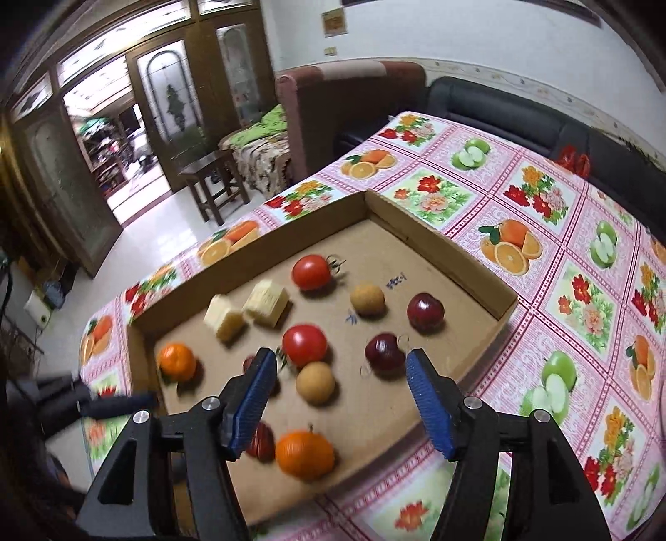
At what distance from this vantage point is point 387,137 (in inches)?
15.46

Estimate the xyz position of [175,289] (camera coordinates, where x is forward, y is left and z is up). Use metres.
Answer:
(0.213, 0.159, -0.003)

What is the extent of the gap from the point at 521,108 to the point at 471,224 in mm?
1231

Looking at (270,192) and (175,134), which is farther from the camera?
(175,134)

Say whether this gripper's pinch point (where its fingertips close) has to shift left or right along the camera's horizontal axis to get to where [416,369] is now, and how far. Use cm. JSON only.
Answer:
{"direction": "right", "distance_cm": 3.2}

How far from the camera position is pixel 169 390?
182mm

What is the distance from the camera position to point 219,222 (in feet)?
5.573

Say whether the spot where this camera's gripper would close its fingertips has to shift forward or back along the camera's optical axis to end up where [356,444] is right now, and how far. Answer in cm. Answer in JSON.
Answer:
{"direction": "forward", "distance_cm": 2.2}

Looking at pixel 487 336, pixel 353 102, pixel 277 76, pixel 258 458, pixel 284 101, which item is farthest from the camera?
pixel 277 76

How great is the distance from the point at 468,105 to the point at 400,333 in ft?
4.743

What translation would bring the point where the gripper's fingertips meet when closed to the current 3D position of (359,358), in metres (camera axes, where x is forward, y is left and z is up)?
(0.062, -0.014, -0.019)

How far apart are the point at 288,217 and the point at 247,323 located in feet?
0.511

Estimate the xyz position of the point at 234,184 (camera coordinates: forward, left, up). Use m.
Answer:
(1.805, 0.836, 0.816)

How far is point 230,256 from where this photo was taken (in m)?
0.234

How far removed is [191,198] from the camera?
2168mm

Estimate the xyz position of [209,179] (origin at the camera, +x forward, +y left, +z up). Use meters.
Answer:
(2.304, 1.393, 1.140)

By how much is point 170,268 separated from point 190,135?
286.5 centimetres

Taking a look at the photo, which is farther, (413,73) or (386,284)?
(413,73)

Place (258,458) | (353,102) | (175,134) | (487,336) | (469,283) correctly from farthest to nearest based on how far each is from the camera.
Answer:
(175,134)
(353,102)
(469,283)
(487,336)
(258,458)

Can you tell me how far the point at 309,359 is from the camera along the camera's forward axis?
17.3 centimetres

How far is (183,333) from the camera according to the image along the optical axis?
0.722 feet

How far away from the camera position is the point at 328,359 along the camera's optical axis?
0.632ft

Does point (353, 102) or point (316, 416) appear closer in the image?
point (316, 416)

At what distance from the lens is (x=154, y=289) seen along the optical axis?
0.261 m

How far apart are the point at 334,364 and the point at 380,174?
282 millimetres

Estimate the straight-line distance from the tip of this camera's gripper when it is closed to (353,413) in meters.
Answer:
0.065

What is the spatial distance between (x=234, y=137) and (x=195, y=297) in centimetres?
228.3
